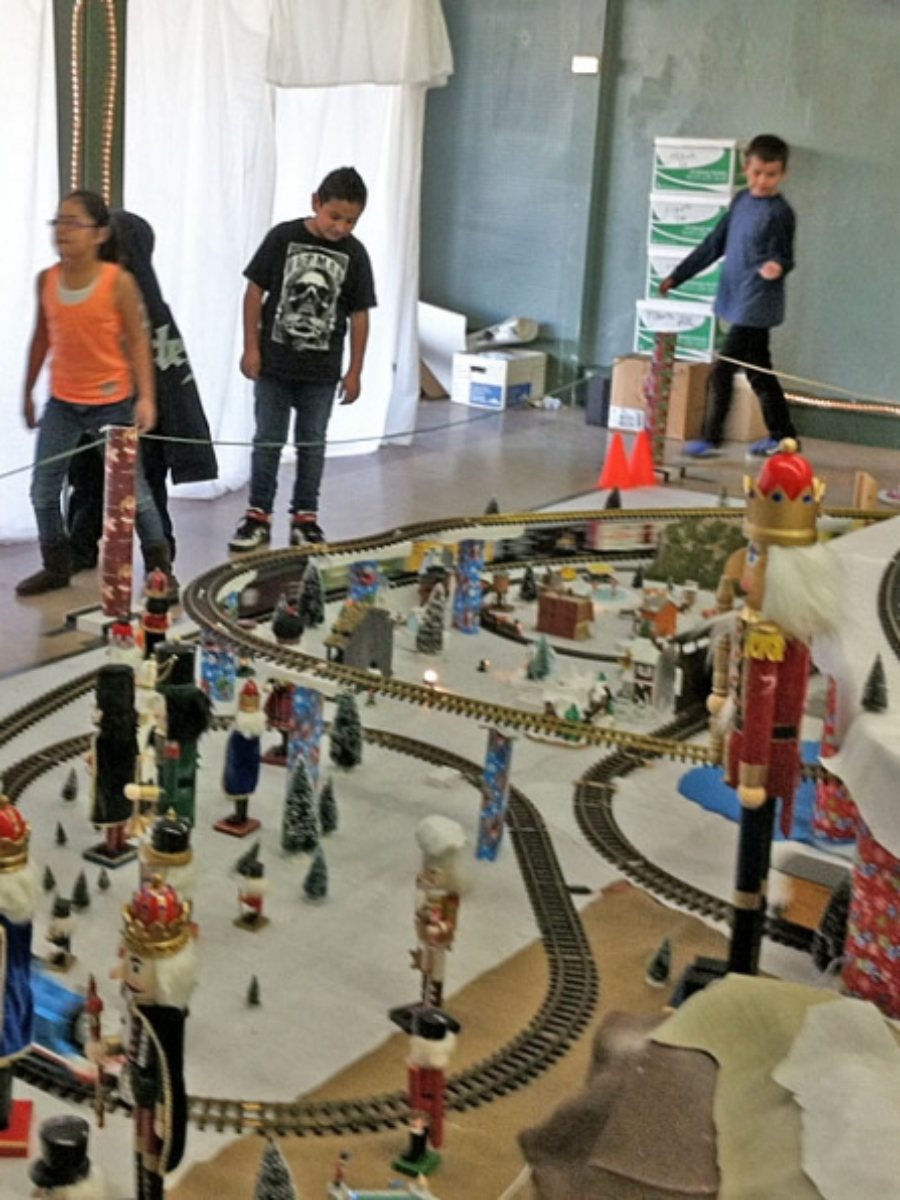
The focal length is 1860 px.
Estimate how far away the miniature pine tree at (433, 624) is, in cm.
735.2
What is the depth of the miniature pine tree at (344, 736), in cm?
656.2
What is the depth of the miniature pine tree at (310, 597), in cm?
707.0
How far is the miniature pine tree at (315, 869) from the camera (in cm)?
546.1
